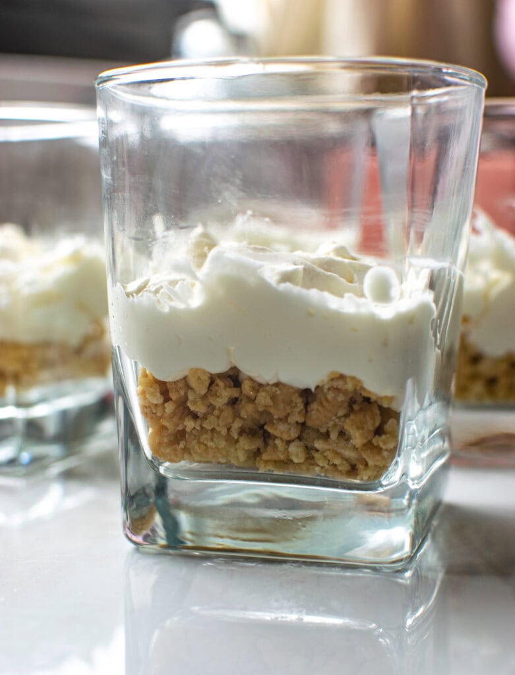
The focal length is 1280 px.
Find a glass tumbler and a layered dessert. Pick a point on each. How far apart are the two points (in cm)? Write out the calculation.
Glass tumbler: pixel (287, 297), depth ≈ 24.4 cm
Layered dessert: pixel (274, 350), depth ≈ 24.7 cm
Offset in the image plane ≈ 1.0 cm
Depth offset = 24.7 − 24.4 = 0.3 cm
Total distance = √(offset in the image plane² + depth offset²) = √(1.0² + 0.3²) = 1.0 cm
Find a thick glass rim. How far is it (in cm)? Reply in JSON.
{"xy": [292, 66], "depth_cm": 24.3}
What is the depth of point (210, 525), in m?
0.26
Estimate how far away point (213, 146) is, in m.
0.26
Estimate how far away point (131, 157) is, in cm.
25.6
